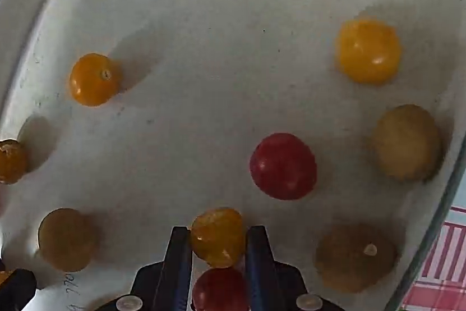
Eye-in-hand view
1. In a swap of the yellow tomato at pixel 369,47 and the red cherry tomato at pixel 281,164, is the red cherry tomato at pixel 281,164's trip across the image toward the right or left?
Right
2. Sweeping a ruler's edge top-to-bottom across the picture, which object does it meet first, the yellow tomato at pixel 369,47 or the red cherry tomato at pixel 281,164?
The yellow tomato
3. Were this image turned on its side counterclockwise, would the yellow tomato at pixel 369,47 be shown above or below the red cherry tomato at pixel 281,164?
Above
4. If you crop this photo from the bottom edge upward, is the yellow tomato at pixel 369,47 the last of the two to be cut away, compared with the red cherry tomato at pixel 281,164?
Yes
